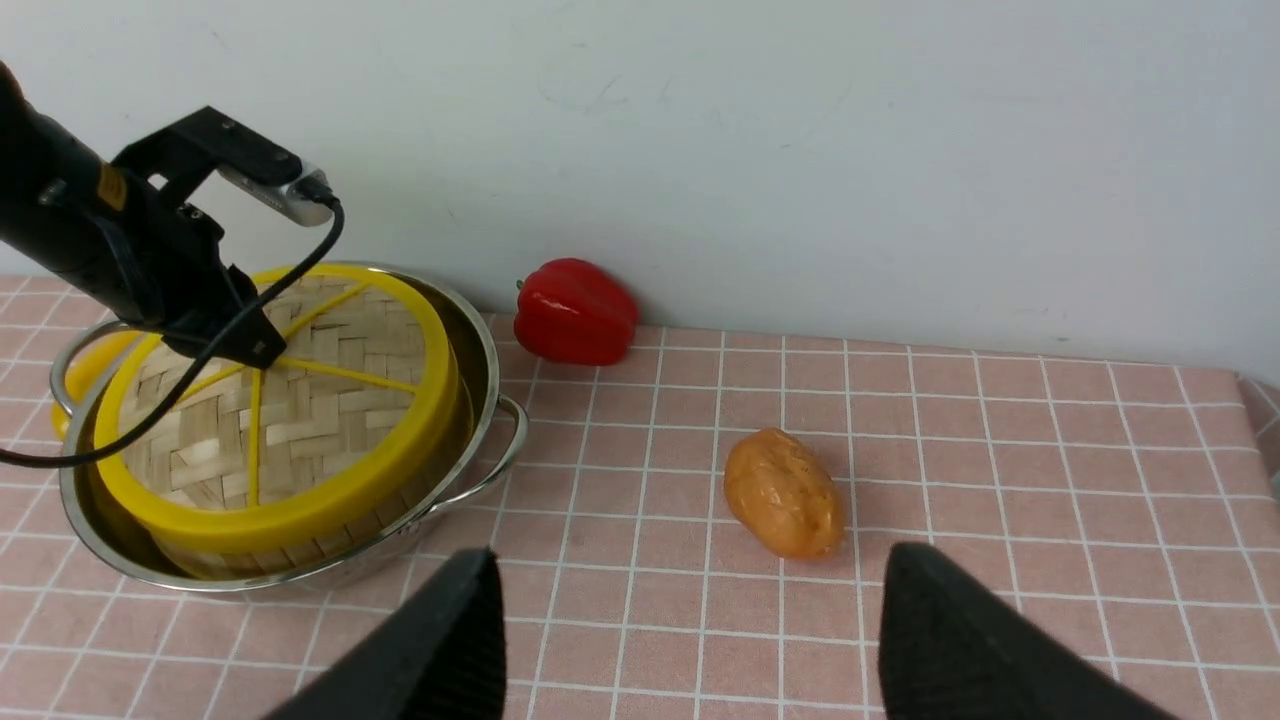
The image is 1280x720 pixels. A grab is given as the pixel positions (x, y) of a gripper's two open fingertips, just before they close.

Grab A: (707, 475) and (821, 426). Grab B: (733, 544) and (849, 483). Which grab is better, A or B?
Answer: B

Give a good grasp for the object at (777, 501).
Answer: [[714, 519], [834, 466]]

